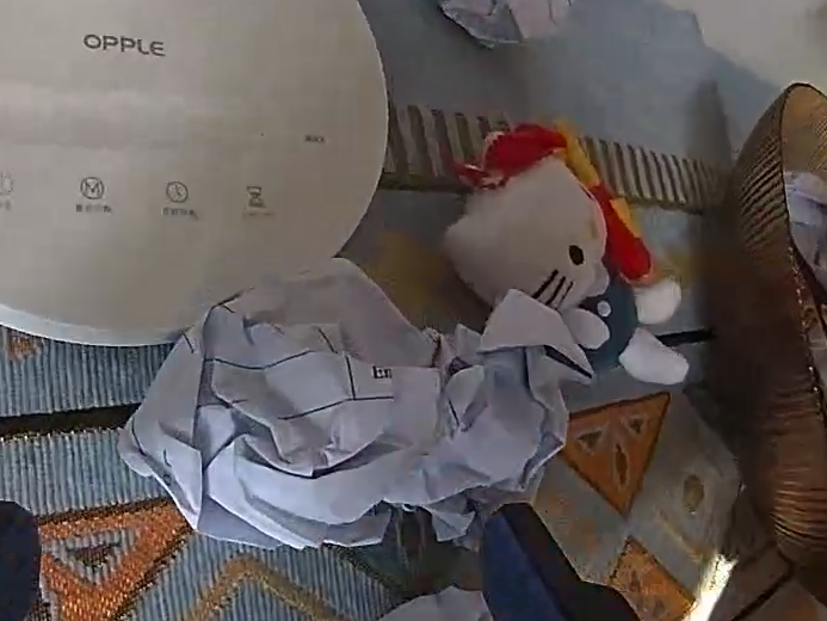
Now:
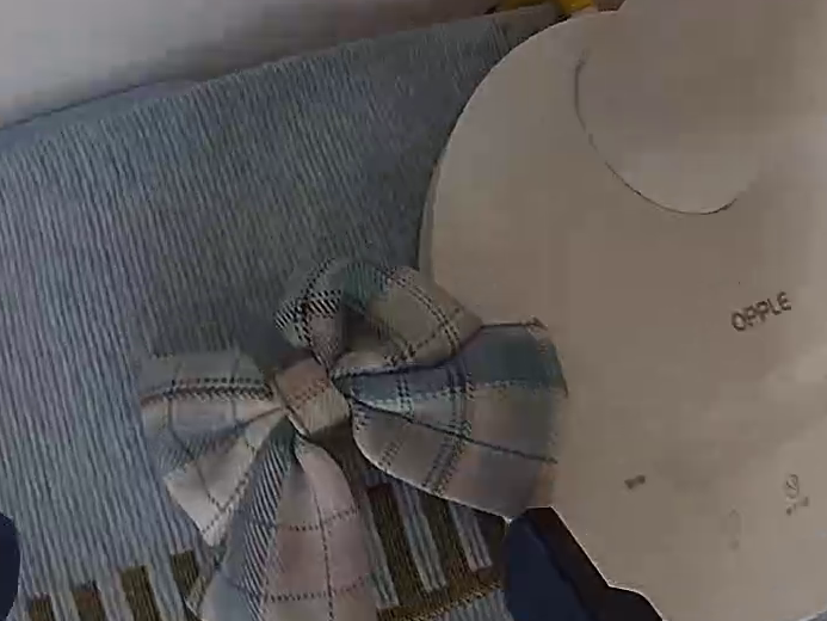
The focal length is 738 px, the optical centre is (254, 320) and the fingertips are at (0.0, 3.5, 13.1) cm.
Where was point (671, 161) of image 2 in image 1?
out of view
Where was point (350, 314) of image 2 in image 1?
out of view
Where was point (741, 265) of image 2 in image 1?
[123, 8]
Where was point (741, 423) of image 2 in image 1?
[53, 113]
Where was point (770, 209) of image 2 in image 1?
out of view
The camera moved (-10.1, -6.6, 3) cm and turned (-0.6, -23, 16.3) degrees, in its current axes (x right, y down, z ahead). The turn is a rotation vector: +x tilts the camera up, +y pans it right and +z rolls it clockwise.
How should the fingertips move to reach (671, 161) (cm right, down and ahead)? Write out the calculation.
In image 1: out of view, so can't triangulate
Depth by eye ≈ 14.5 cm
Right of the camera ≈ 9.4 cm
Down from the camera ≈ -3.6 cm
From the fingertips = (right, down, depth) - fingertips = (9.4, -3.6, 14.5) - (0.0, 3.5, 13.1) = (9.4, -7.1, 1.4) cm
Between the fingers? no
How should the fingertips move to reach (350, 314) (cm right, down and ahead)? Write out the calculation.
In image 1: out of view, so can't triangulate
Depth by eye ≈ 14.8 cm
Right of the camera = (x - centre x) × depth / focal length = (350 - 254) × 14.8 / 738 = 1.9 cm
Down from the camera = (y - centre y) × depth / focal length = (314 - 320) × 14.8 / 738 = -0.1 cm
From the fingertips = (right, down, depth) - fingertips = (1.9, -0.1, 14.8) - (0.0, 3.5, 13.1) = (1.9, -3.6, 1.7) cm
Between the fingers? no
